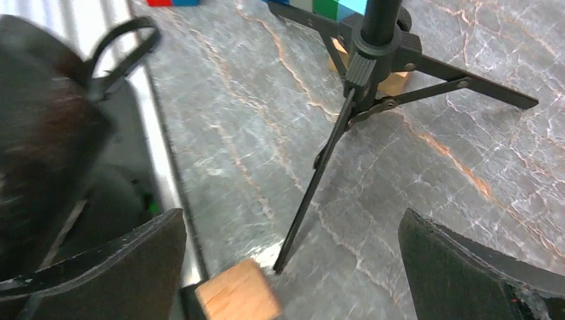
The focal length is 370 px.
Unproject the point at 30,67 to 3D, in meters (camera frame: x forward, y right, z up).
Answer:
(0.100, -0.066, 0.024)

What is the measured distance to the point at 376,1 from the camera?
147 millimetres

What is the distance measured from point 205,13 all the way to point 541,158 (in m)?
0.24

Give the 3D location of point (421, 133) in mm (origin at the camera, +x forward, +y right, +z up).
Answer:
(227, 86, 16)

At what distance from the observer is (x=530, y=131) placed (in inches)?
8.74

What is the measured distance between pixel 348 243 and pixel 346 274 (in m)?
0.02

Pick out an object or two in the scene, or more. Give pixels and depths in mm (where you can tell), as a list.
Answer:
- small wooden cube (238,302): 169 mm
- black tripod (363,95)

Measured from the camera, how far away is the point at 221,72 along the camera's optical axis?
0.839 ft

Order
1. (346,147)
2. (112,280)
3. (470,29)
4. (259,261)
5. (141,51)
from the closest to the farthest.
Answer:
(112,280) < (141,51) < (259,261) < (346,147) < (470,29)

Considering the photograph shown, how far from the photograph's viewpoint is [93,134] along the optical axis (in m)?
0.12

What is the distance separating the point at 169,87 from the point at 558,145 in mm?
249

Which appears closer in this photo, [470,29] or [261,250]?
[261,250]

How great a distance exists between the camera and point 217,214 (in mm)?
217

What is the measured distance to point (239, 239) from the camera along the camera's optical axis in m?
0.21

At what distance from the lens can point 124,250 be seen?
0.326ft

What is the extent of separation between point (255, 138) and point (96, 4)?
0.17 m

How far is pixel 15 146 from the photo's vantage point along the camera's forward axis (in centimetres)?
9.6

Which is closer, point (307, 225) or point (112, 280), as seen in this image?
point (112, 280)
